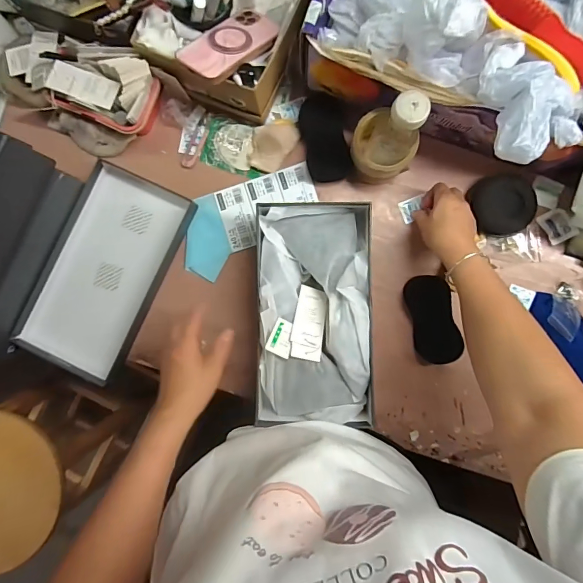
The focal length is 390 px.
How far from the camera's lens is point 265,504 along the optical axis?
12.09 inches

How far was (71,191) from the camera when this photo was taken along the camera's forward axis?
55.6 cm

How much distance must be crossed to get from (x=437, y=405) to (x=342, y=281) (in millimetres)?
262

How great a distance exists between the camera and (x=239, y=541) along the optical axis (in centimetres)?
27.6

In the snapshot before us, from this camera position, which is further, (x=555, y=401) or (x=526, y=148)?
(x=526, y=148)

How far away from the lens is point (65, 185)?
0.542m

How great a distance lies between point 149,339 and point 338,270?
1.014 ft

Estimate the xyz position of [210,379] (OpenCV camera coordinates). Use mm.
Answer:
(-94, 100, 463)

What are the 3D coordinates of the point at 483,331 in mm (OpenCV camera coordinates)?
(207, 41, 423)

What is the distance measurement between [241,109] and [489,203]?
0.394m

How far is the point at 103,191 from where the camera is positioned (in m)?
0.592

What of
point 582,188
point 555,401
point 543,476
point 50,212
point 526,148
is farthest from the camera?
point 50,212

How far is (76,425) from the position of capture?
1255mm

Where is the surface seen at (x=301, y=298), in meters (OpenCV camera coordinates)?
(0.014, 0.007, 0.537)

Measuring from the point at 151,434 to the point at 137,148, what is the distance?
1.401ft

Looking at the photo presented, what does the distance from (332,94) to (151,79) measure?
0.261 meters

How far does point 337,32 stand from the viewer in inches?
19.32

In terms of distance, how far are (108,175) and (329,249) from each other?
1.201ft

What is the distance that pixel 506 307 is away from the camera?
41.8 centimetres

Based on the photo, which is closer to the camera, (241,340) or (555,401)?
(555,401)

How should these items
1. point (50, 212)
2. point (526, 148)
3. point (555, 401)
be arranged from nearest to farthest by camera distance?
point (555, 401), point (526, 148), point (50, 212)

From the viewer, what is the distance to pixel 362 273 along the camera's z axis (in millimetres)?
510

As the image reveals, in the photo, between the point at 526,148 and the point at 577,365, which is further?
the point at 577,365
